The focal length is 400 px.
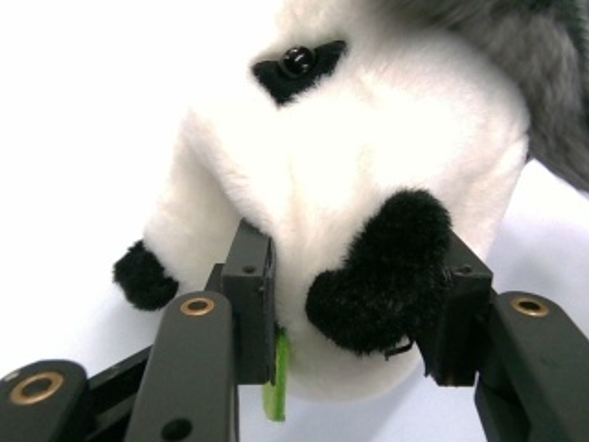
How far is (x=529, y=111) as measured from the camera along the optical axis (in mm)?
106

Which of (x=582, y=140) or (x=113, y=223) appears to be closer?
(x=582, y=140)

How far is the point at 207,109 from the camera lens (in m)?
0.096

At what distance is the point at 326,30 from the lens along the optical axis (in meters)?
0.110

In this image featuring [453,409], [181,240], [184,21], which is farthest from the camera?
[184,21]

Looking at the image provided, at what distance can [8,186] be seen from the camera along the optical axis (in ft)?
0.594

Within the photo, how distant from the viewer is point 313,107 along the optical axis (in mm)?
108

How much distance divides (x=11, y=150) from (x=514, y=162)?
0.213 m

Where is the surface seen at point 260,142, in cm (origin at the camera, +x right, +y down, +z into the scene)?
(-0.8, -1.8, 9.5)

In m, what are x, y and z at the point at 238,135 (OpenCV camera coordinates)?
(-0.013, -0.020, 0.094)

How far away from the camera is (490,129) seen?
0.095m

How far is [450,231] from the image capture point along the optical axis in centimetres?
8.5

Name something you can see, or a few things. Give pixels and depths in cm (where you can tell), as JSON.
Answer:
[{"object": "plush", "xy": [356, 139], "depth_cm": 9.3}, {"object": "green tag", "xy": [278, 378]}]

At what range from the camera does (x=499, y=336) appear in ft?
0.219

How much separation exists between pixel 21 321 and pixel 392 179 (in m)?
0.149

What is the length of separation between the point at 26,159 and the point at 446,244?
196 mm

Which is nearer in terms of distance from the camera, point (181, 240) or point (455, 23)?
point (455, 23)

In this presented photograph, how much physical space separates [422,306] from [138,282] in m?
0.096
